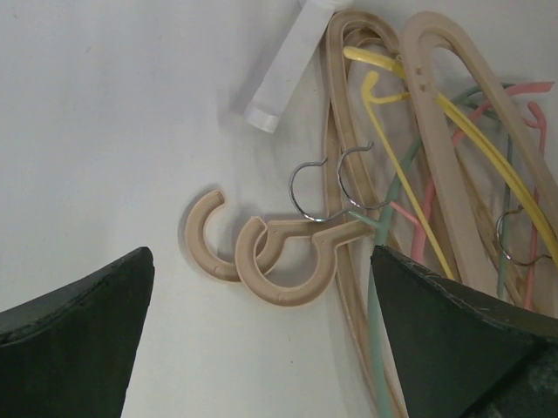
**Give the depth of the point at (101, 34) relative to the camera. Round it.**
roughly 34 centimetres

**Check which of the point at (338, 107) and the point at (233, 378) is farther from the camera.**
the point at (338, 107)

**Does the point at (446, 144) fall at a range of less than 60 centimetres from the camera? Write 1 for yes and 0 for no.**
1

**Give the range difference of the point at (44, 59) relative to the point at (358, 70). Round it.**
roughly -5 centimetres

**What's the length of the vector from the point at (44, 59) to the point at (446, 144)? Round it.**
roughly 35 centimetres

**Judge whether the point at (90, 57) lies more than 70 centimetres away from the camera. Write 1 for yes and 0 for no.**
0

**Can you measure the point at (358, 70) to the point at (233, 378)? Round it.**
roughly 31 centimetres

